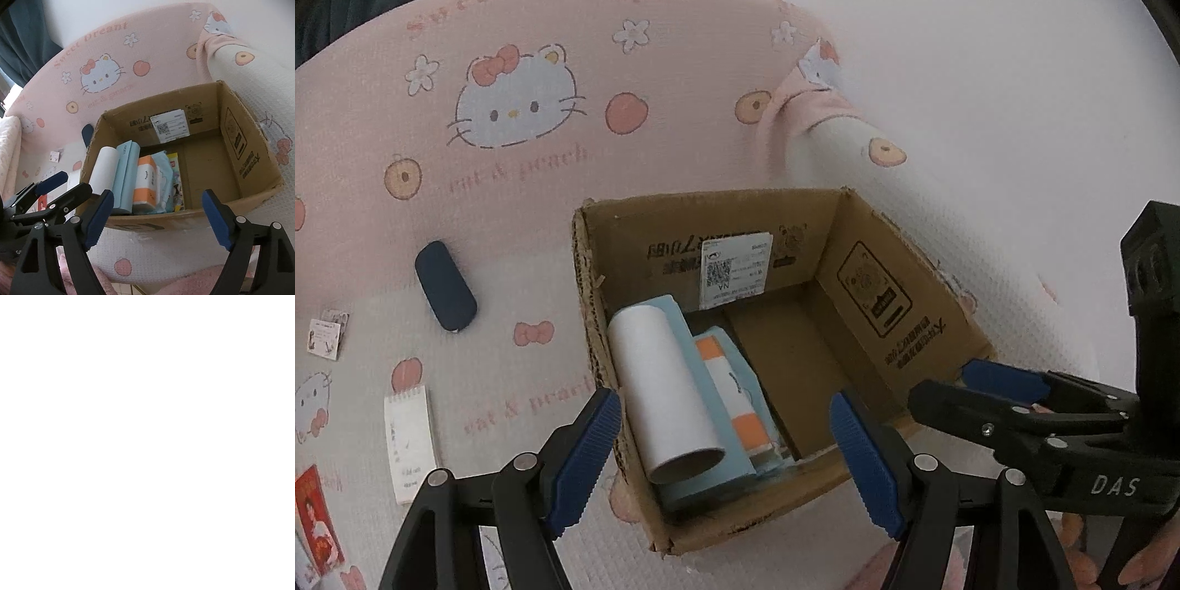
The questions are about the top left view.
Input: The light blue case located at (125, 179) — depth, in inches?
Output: The depth is 9.7 inches.
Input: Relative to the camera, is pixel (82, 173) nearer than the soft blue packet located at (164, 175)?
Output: Yes.
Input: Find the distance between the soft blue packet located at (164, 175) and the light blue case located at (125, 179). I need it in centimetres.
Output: Somewhere around 9.8 centimetres.
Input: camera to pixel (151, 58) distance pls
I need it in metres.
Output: Close to 0.451 metres.
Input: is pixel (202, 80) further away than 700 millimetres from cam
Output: No.
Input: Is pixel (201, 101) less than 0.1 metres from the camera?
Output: No.
